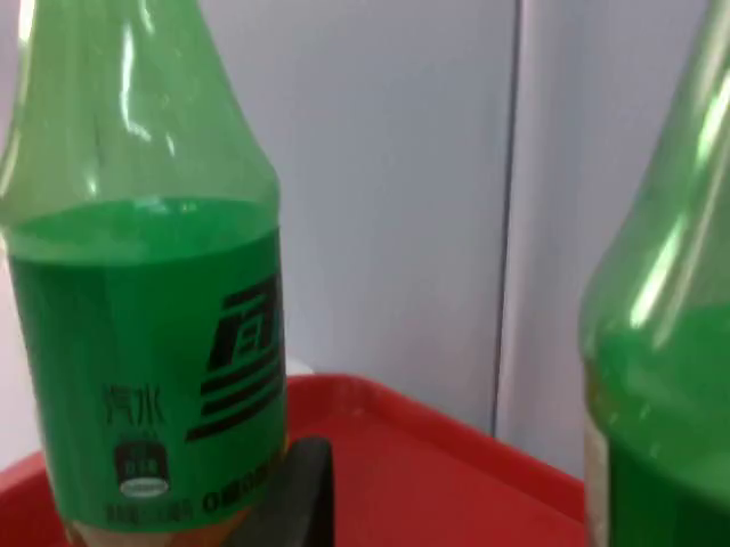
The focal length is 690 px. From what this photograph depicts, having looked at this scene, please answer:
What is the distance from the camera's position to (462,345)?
0.335 m

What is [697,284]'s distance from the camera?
25.4 centimetres

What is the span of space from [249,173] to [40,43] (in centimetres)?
26.4

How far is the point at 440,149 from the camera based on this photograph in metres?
0.308

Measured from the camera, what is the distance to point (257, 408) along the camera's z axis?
0.512ft

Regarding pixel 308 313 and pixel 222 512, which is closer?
pixel 222 512

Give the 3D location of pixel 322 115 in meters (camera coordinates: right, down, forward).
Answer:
(-0.021, -0.090, 0.354)

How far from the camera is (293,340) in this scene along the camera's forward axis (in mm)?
435

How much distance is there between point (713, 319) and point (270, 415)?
6.88 inches

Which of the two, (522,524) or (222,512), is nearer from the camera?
(222,512)

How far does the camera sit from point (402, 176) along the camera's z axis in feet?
1.078

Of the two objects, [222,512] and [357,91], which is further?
[357,91]

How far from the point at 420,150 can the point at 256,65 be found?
0.120m

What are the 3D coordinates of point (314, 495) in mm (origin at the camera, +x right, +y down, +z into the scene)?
(-7, 27, 92)

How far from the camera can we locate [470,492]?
32.7cm

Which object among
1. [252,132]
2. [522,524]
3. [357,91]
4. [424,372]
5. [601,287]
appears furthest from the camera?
[252,132]

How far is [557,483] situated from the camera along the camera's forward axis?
0.306 metres

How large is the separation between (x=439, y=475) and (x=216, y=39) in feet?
0.877

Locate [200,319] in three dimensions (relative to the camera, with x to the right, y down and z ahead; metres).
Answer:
(-0.033, 0.005, 0.139)

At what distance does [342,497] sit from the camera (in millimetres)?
321

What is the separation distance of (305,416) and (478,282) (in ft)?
0.380

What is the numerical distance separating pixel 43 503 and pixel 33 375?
166mm

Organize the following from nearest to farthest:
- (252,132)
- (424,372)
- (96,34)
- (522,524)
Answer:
(96,34) < (522,524) < (424,372) < (252,132)
